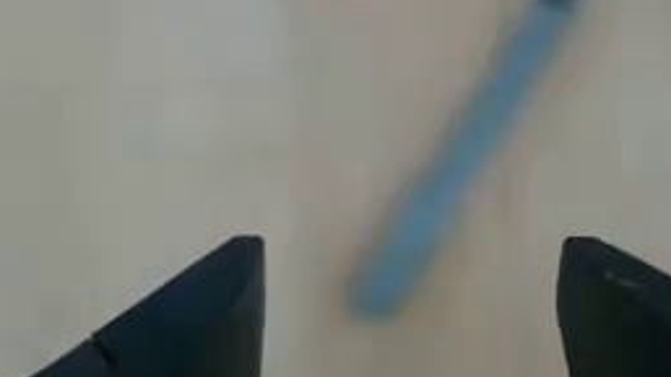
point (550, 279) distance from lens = 177 millimeters
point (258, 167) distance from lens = 183 millimeters
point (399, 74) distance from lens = 184 millimeters
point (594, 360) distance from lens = 94 millimeters
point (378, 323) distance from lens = 178 millimeters
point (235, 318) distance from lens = 87 millimeters
